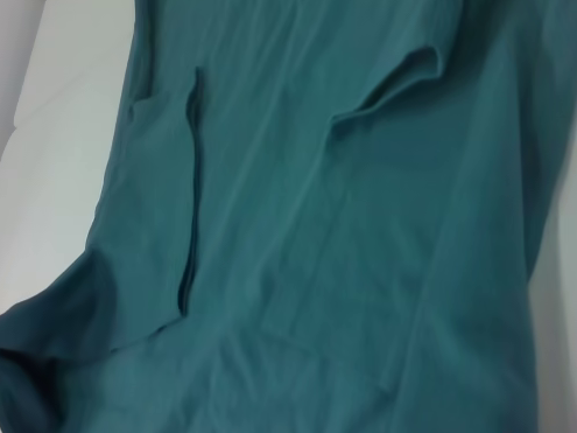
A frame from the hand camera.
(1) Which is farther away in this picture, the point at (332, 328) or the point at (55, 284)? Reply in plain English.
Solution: The point at (55, 284) is further away.
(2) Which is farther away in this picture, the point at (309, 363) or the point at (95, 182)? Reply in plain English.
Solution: The point at (95, 182) is further away.
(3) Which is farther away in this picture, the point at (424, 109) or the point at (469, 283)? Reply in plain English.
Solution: The point at (424, 109) is further away.
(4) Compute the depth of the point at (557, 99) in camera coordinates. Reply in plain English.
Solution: Roughly 247 mm.
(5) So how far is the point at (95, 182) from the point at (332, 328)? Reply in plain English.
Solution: That's roughly 367 mm.
